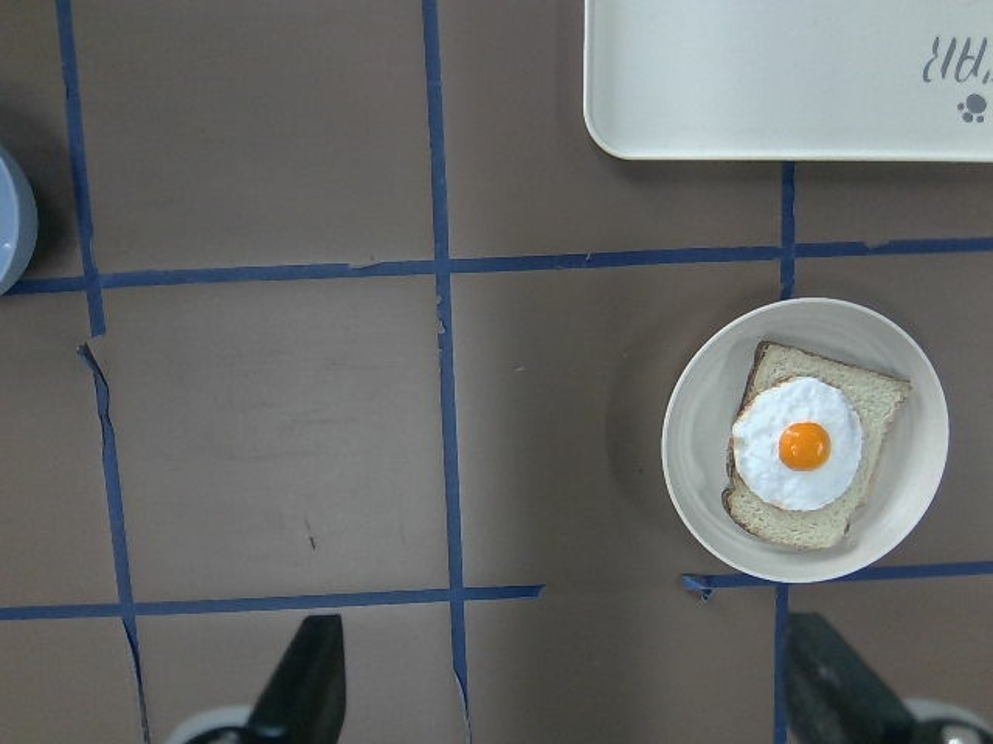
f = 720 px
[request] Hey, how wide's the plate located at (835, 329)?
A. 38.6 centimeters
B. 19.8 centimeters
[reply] B
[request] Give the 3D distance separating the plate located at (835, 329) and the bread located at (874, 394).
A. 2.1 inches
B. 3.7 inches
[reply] A
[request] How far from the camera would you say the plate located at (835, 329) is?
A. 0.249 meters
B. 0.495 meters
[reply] B
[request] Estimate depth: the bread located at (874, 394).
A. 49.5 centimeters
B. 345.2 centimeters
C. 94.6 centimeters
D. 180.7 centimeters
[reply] A
